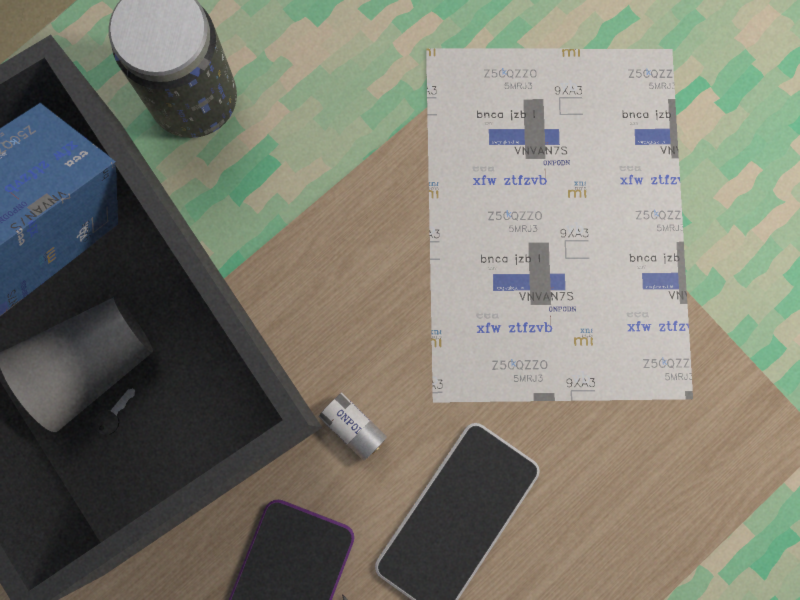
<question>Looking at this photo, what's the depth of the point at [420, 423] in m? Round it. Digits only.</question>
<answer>0.73</answer>
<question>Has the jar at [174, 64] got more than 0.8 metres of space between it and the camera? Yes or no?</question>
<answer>No.</answer>
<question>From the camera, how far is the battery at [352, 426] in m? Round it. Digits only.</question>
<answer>0.70</answer>
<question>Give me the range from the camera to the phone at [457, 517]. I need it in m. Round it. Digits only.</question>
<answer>0.71</answer>
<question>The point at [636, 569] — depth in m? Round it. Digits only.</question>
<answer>0.72</answer>
